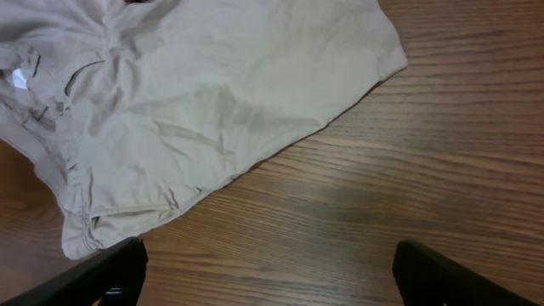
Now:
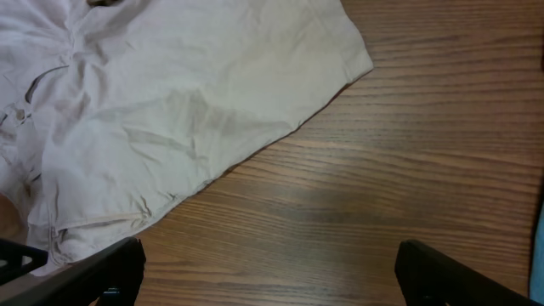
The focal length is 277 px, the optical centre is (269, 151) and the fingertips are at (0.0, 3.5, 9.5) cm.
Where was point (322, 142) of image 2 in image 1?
[351, 140]
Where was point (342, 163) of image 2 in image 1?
[371, 163]
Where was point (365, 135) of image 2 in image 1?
[396, 134]
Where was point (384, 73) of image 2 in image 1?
[419, 70]
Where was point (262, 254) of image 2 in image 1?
[285, 251]
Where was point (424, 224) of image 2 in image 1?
[458, 229]
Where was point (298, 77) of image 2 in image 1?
[328, 74]
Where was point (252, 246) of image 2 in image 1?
[276, 242]
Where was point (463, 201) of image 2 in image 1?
[502, 206]
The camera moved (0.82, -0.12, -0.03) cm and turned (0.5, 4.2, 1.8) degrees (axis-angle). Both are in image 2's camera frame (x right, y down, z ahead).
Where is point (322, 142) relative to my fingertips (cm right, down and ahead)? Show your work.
Same point in image 1: (351, 140)
Lens distortion: small
Without the rotation = (351, 140) rotated by (-0.5, -4.2, -1.8) degrees = (329, 140)
Disparity in x = 329 - 322 = 7 px, too small to triangulate
Estimated depth ≈ 31.0 cm
Right of the camera = (x - centre x) × depth / focal length = (322 - 269) × 31.0 / 277 = 5.9 cm
Down from the camera = (y - centre y) × depth / focal length = (142 - 151) × 31.0 / 277 = -1.0 cm
From the fingertips = (right, down, depth) - fingertips = (5.9, -1.0, 31.0) - (0.0, 3.5, 9.5) = (5.9, -4.5, 21.5) cm
Between the fingers? no
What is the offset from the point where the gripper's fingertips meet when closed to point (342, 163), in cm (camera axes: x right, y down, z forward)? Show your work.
Same point in image 1: (371, 163)
Lens distortion: small
Without the rotation = (371, 163) rotated by (-0.5, -4.2, -1.8) degrees = (349, 162)
Disparity in x = 349 - 342 = 7 px, too small to triangulate
Estimated depth ≈ 30.4 cm
Right of the camera = (x - centre x) × depth / focal length = (342 - 269) × 30.4 / 277 = 8.0 cm
Down from the camera = (y - centre y) × depth / focal length = (163 - 151) × 30.4 / 277 = 1.3 cm
From the fingertips = (right, down, depth) - fingertips = (8.0, 1.3, 30.4) - (0.0, 3.5, 9.5) = (8.0, -2.2, 20.9) cm
Between the fingers? no
